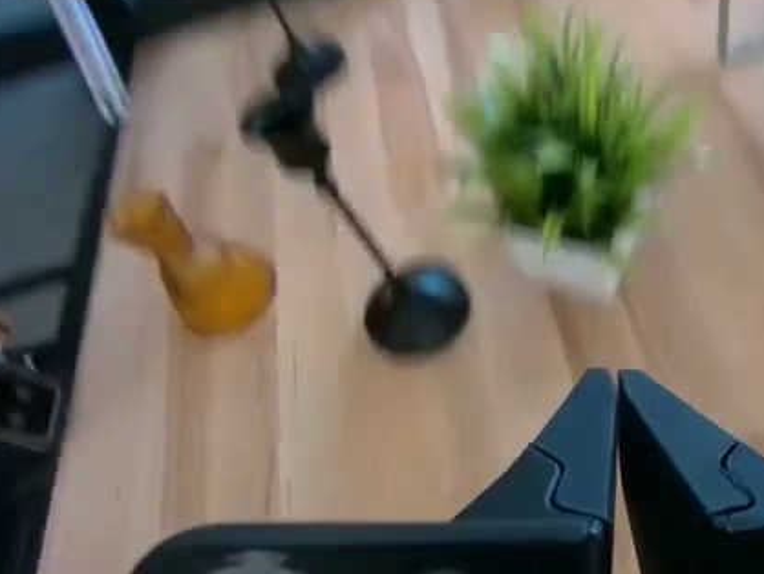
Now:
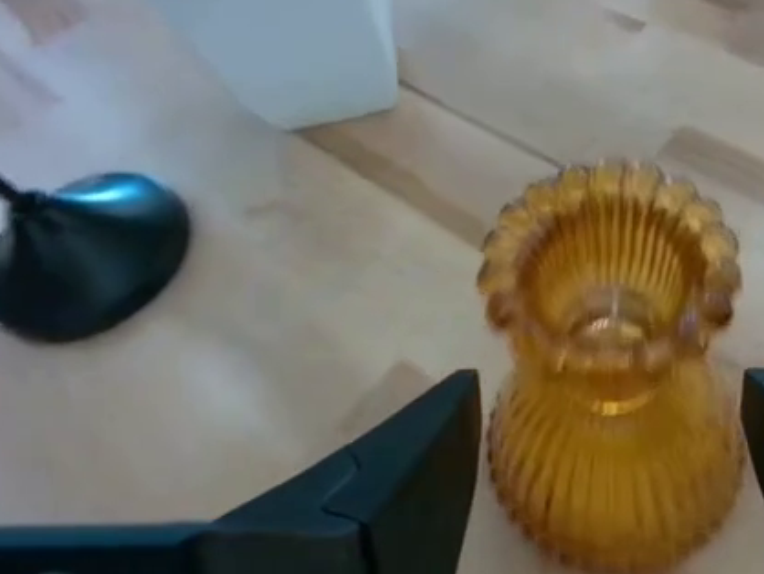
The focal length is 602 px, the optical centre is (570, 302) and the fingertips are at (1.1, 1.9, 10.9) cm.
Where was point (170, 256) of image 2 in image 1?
[448, 328]
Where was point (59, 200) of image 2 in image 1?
[408, 276]
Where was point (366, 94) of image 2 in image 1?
[592, 294]
